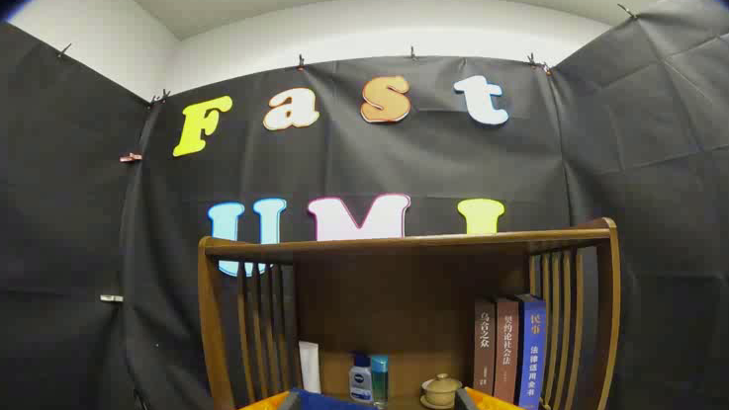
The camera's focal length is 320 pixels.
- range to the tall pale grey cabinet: Can't see any tall pale grey cabinet
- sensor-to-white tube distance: 590 millimeters
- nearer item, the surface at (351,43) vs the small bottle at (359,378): The small bottle at (359,378)
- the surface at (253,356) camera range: 471 millimeters
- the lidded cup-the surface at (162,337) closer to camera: The lidded cup
